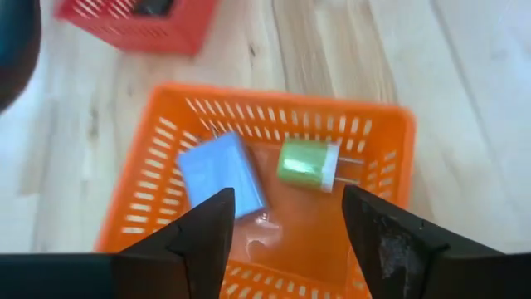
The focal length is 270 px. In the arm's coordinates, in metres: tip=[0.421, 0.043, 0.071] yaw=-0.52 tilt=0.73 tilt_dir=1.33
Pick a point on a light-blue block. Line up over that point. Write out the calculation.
Light-blue block: at (220, 174)
Going straight down, the gripper lands at: (311, 219)
Offset right in the image ≈ -0.052 m
Offset up in the image ≈ 0.027 m
Image right, in the arm's axes = (cos(yaw), sin(yaw)) = (cos(-0.52), sin(-0.52)) = (0.868, -0.497)
Image up, in the arm's axes = (-sin(yaw), cos(yaw)) = (0.497, 0.868)
Move = offset right · image right + offset up · image up = -0.052 · (0.868, -0.497) + 0.027 · (0.497, 0.868) = (-0.032, 0.049) m
Target = tip + move = (0.421, 0.043) + (-0.032, 0.049) = (0.389, 0.092) m
Distance to move = √((-0.032)² + 0.049²) = 0.059 m
Lined up before the move (within 0.02 m)? 0.059 ≥ 0.02, so no
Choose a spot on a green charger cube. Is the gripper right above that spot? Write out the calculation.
Green charger cube: at (306, 163)
Going straight down, the gripper lands at: (311, 219)
Offset right in the image ≈ 0.003 m
Offset up in the image ≈ 0.029 m
Image right, in the arm's axes = (cos(yaw), sin(yaw)) = (cos(-0.52), sin(-0.52)) = (0.868, -0.497)
Image up, in the arm's axes = (-sin(yaw), cos(yaw)) = (0.497, 0.868)
Move = offset right · image right + offset up · image up = 0.003 · (0.868, -0.497) + 0.029 · (0.497, 0.868) = (0.017, 0.024) m
Target = tip + move = (0.421, 0.043) + (0.017, 0.024) = (0.438, 0.067) m
Distance to move = √(0.017² + 0.024²) = 0.029 m
Lined up (within 0.02 m)? 0.029 ≥ 0.02, so no
